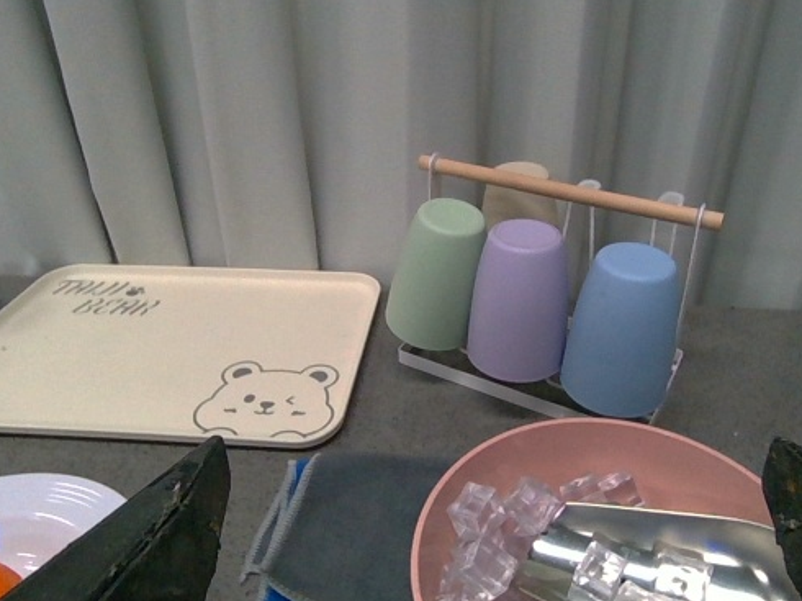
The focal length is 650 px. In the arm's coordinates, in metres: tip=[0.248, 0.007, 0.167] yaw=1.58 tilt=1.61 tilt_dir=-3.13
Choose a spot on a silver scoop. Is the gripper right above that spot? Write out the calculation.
Silver scoop: pixel (691, 560)
Going straight down, the gripper lands: below the picture
Gap right in the picture ≈ 0.110 m
Gap up in the picture ≈ 0.139 m
Picture right, in the arm's axes = (cos(yaw), sin(yaw)) = (cos(1.58), sin(1.58)) = (-0.009, 1.000)
Picture up, in the arm's axes = (-sin(yaw), cos(yaw)) = (-1.000, -0.009)
Move = gap right × picture right + gap up × picture up = 0.110 × (-0.009, 1.000) + 0.139 × (-1.000, -0.009) = (-0.140, 0.109) m
New position = tip + move = (0.248, 0.007) + (-0.140, 0.109) = (0.108, 0.116) m
Length of the move = √((-0.140)² + 0.109²) = 0.177 m
Lined up (within 0.02 m)? 0.177 ≥ 0.02, so no
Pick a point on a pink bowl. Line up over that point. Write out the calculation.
Pink bowl: pixel (658, 456)
Going straight down, the gripper lands: below the picture
Gap right in the picture ≈ 0.118 m
Gap up in the picture ≈ 0.216 m
Picture right, in the arm's axes = (cos(yaw), sin(yaw)) = (cos(1.58), sin(1.58)) = (-0.009, 1.000)
Picture up, in the arm's axes = (-sin(yaw), cos(yaw)) = (-1.000, -0.009)
Move = gap right × picture right + gap up × picture up = 0.118 × (-0.009, 1.000) + 0.216 × (-1.000, -0.009) = (-0.217, 0.116) m
New position = tip + move = (0.248, 0.007) + (-0.217, 0.116) = (0.031, 0.123) m
Length of the move = √((-0.217)² + 0.116²) = 0.246 m
Lined up already (within 0.02 m)? 0.246 ≥ 0.02, so no
